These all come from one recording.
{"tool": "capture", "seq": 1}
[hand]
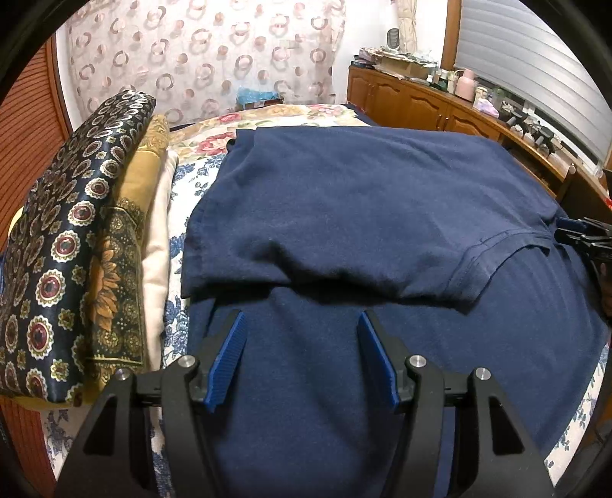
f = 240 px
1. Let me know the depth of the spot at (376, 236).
roughly 0.153 m
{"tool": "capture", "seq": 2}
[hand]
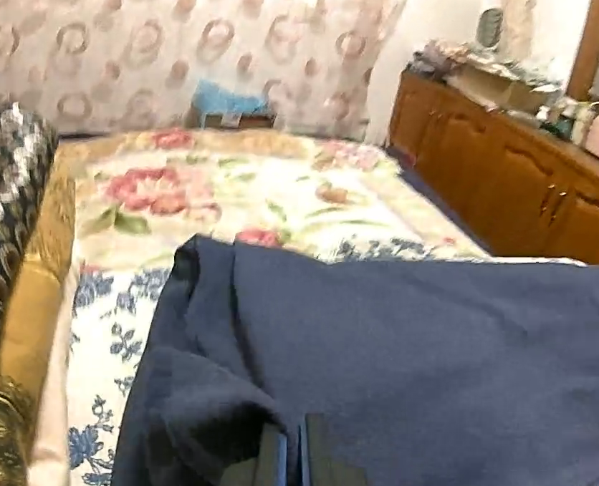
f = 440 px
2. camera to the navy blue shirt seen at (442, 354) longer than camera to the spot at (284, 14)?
no
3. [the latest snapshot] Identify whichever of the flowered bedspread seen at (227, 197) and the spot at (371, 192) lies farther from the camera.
the spot at (371, 192)
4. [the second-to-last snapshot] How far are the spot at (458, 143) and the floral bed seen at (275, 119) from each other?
roughly 1.024 m
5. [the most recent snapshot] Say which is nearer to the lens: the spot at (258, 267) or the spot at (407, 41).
the spot at (258, 267)
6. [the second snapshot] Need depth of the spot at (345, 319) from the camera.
roughly 0.237 m
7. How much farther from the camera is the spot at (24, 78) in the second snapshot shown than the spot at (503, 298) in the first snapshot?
1.418 m
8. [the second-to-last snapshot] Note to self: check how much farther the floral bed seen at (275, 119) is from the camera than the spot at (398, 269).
roughly 0.929 m
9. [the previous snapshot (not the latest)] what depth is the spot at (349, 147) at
roughly 0.221 m
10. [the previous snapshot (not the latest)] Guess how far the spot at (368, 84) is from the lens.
roughly 1.551 m
